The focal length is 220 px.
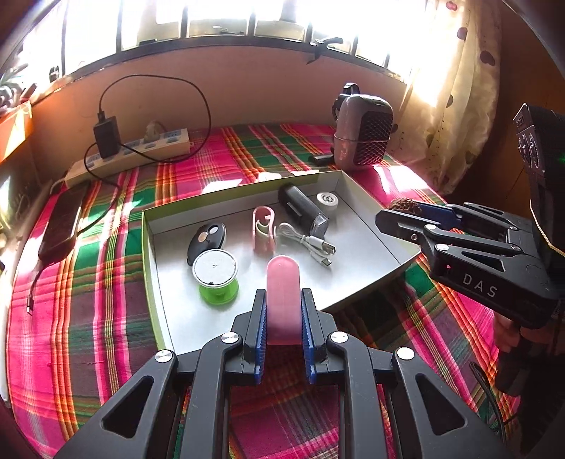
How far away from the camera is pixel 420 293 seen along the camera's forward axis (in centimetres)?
19.5

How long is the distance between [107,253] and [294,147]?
35.3 centimetres

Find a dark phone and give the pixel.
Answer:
(62,222)

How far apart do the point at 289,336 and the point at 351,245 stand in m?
0.15

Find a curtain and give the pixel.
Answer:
[459,106]

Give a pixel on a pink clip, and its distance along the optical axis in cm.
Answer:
(263, 230), 20.9 cm

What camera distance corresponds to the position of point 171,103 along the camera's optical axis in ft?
1.12

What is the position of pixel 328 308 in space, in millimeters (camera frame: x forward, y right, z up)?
(142, 31, -47)

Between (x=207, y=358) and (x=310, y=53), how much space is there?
0.56m

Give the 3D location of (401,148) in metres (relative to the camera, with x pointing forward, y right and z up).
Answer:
(0.644, 0.424, 0.327)

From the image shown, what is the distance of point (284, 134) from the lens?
1.407 feet

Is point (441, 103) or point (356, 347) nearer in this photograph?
point (356, 347)

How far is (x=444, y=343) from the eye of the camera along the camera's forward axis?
6.15 inches

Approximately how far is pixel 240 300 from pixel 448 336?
0.21m

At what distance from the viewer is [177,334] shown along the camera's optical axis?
0.14 m

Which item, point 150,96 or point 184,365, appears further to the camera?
point 150,96

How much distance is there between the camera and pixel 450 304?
0.19 meters

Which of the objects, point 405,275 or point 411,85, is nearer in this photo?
point 405,275

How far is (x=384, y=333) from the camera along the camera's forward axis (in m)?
0.16

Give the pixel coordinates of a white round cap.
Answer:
(327,201)

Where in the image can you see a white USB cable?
(311, 244)

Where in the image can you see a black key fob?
[207, 240]

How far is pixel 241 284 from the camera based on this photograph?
18.1 centimetres
